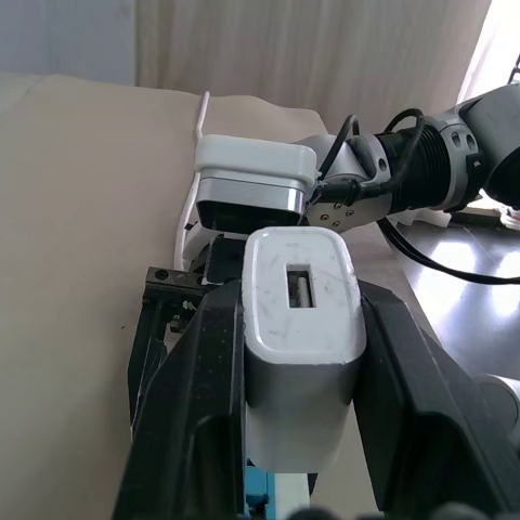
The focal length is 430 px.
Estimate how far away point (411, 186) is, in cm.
28.5
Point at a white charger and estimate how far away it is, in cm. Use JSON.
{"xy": [299, 314], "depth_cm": 8.0}
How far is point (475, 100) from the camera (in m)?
0.300
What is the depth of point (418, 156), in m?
0.279
